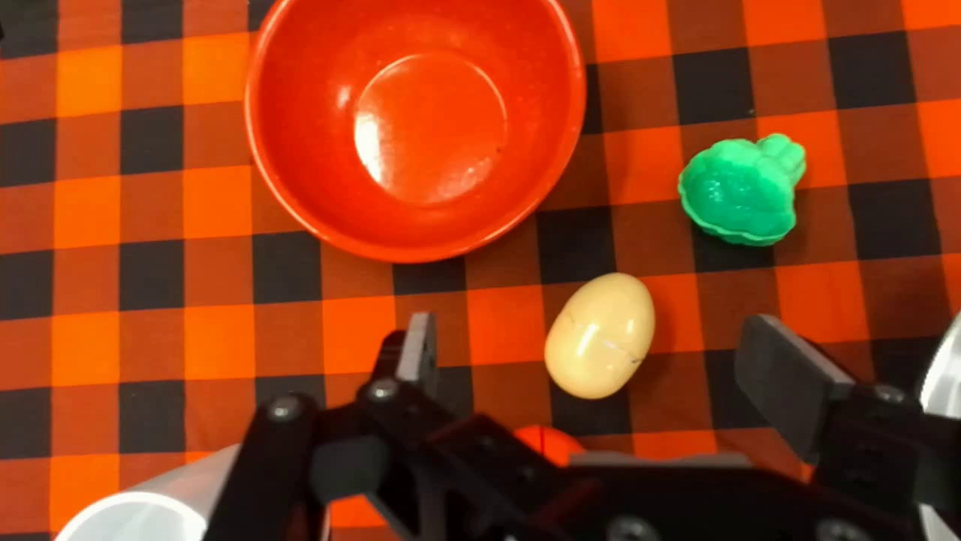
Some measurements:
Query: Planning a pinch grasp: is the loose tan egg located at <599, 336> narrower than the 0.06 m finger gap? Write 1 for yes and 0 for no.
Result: 1
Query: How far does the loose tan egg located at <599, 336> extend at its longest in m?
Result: 0.063 m
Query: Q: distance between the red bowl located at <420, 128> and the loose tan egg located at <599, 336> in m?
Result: 0.152 m
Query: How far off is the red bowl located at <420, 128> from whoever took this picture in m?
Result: 0.308 m
